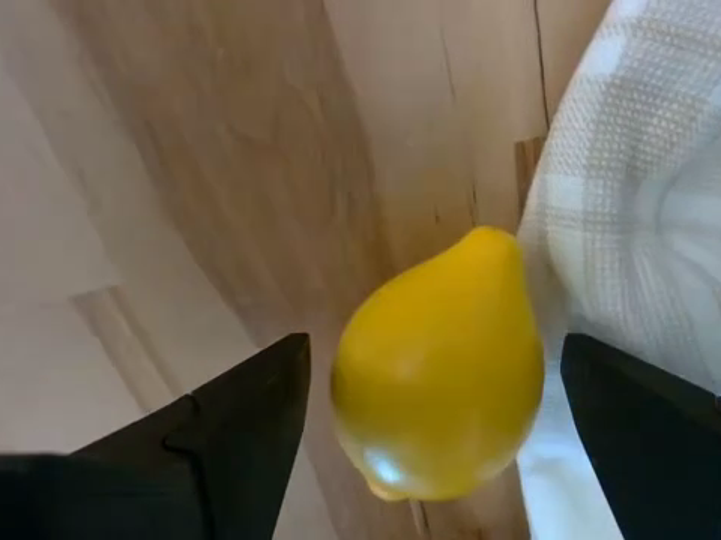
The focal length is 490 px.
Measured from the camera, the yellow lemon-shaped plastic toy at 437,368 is 91 mm away.
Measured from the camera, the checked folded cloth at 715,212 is 102 mm away.
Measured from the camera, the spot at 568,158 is 100 mm away.
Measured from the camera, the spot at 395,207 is 113 mm away.
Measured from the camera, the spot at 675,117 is 94 mm away.
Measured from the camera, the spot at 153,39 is 91 mm away.
